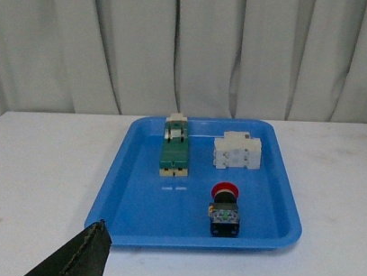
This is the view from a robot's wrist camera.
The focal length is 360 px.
### How long is a straight line from the fingertips to the button located at (225, 210)?
357 mm

